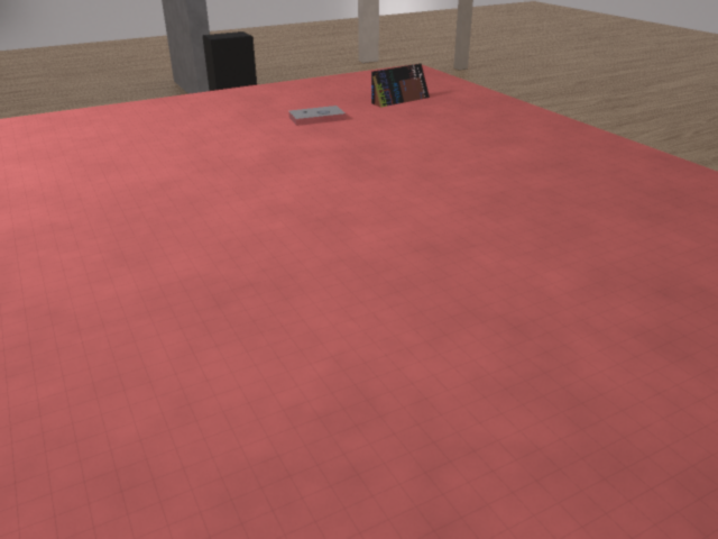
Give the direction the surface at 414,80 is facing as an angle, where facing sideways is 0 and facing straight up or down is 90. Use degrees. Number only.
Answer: 27
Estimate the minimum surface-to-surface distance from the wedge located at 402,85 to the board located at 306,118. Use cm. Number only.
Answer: 6.6
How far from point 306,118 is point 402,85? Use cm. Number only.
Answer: 18.1
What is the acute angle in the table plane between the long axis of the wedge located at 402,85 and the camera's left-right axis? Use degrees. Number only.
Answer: 33
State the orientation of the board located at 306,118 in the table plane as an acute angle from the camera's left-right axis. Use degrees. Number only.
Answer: 20
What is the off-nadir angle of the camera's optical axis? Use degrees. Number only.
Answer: 60
